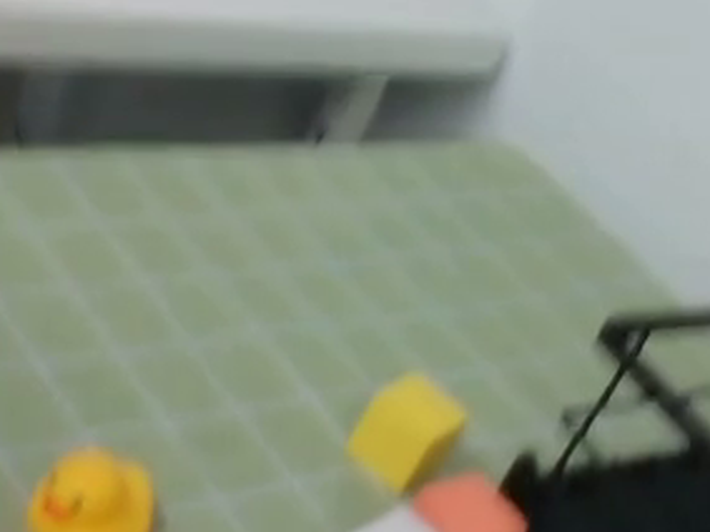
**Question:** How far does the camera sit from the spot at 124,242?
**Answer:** 0.741 meters

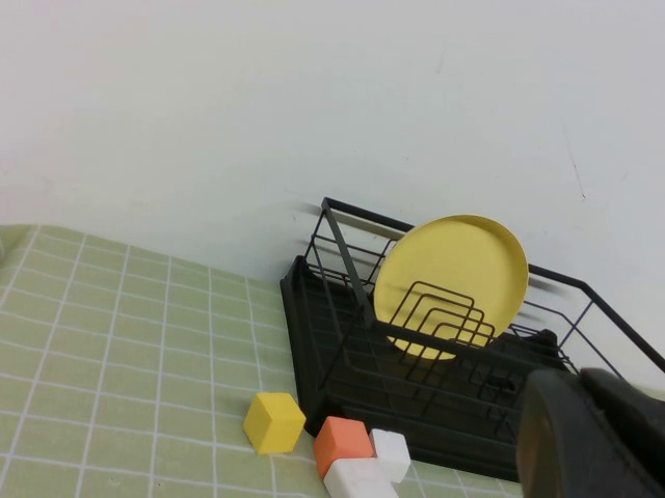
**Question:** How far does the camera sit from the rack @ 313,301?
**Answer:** 0.806 meters

